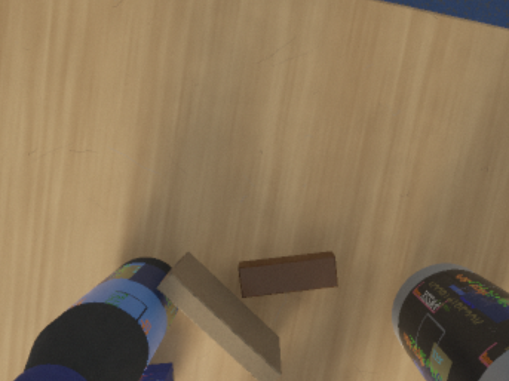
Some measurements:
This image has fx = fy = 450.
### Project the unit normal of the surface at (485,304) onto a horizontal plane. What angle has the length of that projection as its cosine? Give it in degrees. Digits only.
0

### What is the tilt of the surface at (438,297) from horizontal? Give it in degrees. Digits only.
90

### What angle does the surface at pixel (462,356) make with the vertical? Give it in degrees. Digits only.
0

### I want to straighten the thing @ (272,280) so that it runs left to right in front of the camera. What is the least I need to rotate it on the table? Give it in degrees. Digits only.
7

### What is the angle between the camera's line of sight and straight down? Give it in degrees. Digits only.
6

